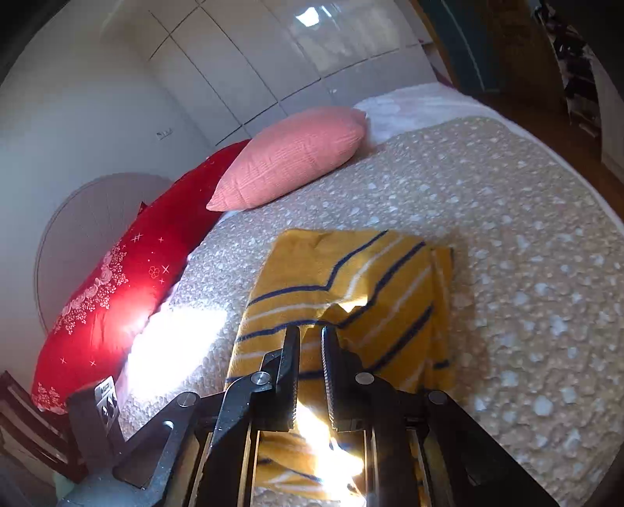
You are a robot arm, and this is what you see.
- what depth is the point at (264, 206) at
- ~61.0 cm
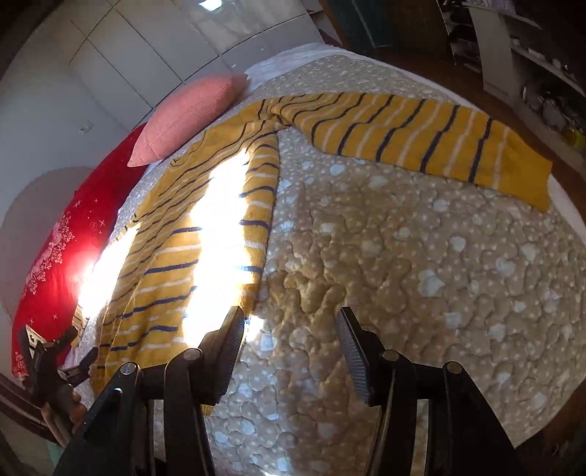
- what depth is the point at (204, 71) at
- ~151.7 cm
